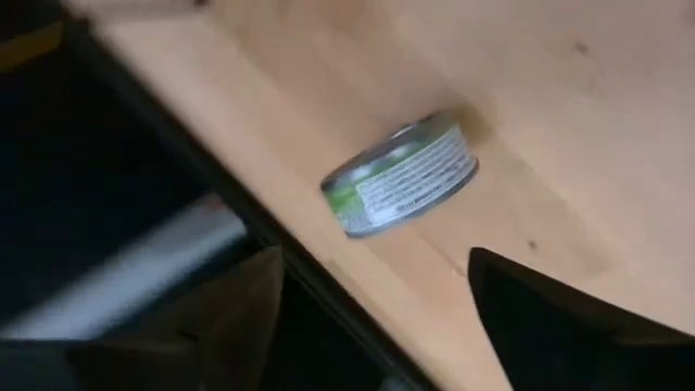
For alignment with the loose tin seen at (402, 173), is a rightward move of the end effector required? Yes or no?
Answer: yes
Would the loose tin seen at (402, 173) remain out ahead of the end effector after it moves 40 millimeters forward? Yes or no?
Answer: yes
